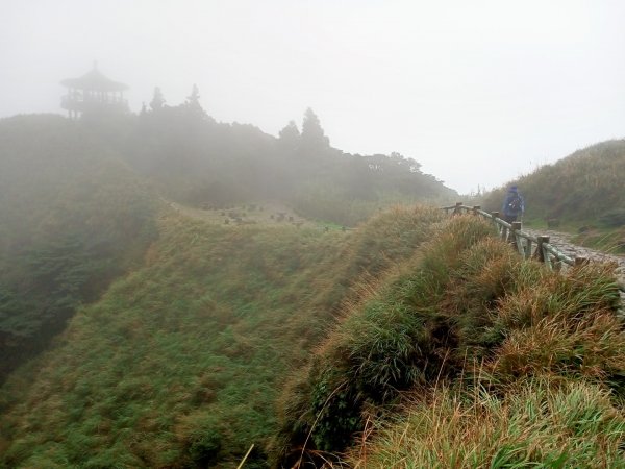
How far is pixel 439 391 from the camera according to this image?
4266 millimetres

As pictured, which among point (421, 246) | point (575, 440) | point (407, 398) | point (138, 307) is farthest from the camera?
point (138, 307)

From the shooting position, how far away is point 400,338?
559 centimetres

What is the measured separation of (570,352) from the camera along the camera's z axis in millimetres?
3699

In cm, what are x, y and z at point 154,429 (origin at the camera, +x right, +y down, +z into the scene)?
(-327, 405, 850)

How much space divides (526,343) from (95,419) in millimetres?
9500

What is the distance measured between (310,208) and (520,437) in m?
22.8

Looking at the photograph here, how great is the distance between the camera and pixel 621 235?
10906 mm

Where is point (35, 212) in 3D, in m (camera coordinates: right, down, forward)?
(-16.77, -1.36, 24.86)

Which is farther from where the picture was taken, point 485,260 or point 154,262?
point 154,262

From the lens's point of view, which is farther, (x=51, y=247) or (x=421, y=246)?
(x=51, y=247)

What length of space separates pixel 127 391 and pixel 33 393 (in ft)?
13.2

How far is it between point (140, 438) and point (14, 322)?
35.7 ft

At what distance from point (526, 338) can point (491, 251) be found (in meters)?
2.58

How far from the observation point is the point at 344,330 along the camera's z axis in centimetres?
628

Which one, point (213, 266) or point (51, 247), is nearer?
point (213, 266)

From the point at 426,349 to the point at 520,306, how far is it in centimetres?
143

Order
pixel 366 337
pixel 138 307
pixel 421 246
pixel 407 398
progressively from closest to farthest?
pixel 407 398 < pixel 366 337 < pixel 421 246 < pixel 138 307

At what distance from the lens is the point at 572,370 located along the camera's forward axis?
139 inches

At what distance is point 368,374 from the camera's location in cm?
538

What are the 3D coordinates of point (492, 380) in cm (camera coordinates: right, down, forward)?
(167, 136, 380)

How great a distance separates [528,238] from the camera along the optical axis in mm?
6484

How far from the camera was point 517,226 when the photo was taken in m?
7.24
